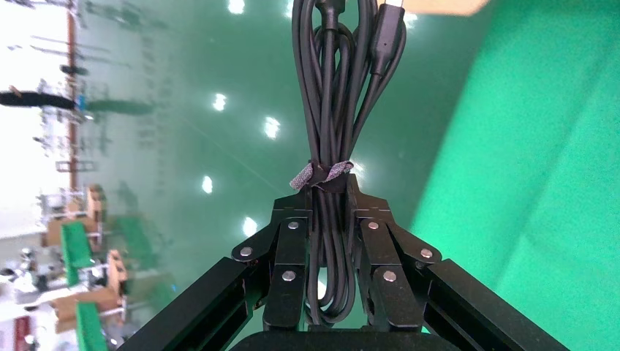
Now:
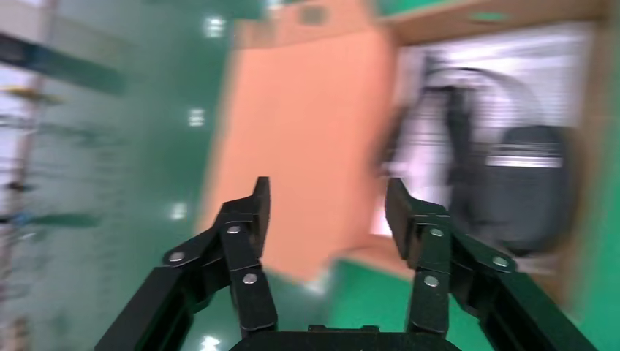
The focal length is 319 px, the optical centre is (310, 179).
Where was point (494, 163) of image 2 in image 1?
out of view
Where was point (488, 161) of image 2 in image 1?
out of view
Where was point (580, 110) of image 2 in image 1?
out of view
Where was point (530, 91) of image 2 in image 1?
out of view
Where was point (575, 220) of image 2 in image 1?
out of view
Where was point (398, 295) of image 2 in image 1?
[532, 32]
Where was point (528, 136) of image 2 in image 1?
out of view
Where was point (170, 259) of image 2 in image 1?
on the gripper
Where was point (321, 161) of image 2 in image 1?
out of view
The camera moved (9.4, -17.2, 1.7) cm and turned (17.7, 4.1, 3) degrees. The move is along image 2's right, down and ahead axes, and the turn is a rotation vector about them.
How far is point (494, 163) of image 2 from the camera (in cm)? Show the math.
In image 1: out of view, so can't triangulate
Depth: about 26.9 cm
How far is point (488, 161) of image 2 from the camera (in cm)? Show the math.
In image 1: out of view, so can't triangulate
Depth: about 27.1 cm
